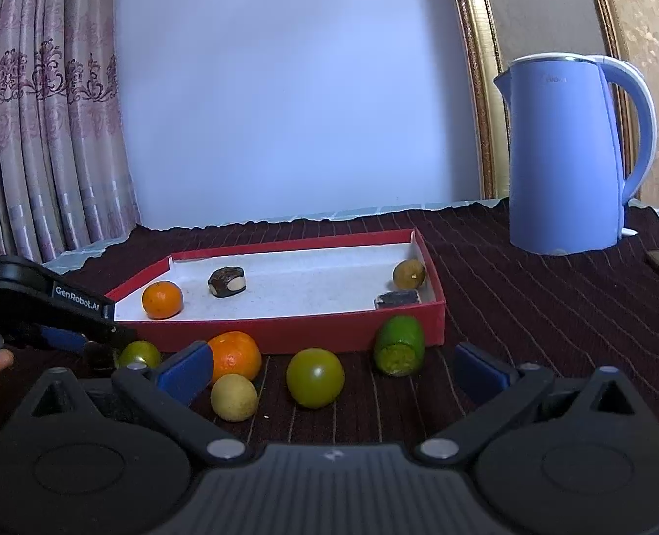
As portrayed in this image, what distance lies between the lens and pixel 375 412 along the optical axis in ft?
0.60

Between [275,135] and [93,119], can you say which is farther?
[93,119]

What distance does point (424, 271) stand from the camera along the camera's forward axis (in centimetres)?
31.5

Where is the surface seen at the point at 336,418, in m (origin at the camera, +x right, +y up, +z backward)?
(0.003, -0.082, -0.185)

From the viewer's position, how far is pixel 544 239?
1.149ft

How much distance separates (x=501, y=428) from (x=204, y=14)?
1.28 meters

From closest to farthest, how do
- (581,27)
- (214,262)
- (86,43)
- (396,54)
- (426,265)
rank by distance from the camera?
1. (426,265)
2. (214,262)
3. (581,27)
4. (396,54)
5. (86,43)

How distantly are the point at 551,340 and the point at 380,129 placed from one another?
79.4cm

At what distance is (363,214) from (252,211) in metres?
0.50

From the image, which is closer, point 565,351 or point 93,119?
point 565,351

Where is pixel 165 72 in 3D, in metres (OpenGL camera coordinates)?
(-0.567, 0.662, -1.025)

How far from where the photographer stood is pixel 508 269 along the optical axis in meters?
0.34

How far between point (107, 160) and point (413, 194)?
1117mm

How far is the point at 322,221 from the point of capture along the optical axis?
643 mm

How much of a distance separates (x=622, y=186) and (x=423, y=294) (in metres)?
0.28

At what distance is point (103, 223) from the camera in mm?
1167

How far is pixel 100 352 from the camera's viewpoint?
8.87 inches

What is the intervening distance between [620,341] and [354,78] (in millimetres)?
878

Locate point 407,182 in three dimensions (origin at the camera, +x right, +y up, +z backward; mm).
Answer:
(202, 222, -916)

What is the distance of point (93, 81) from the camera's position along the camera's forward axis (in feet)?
3.40

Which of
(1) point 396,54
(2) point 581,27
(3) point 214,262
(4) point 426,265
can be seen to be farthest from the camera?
(1) point 396,54

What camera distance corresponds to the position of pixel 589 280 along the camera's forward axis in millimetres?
269

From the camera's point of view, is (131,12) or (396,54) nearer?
(396,54)
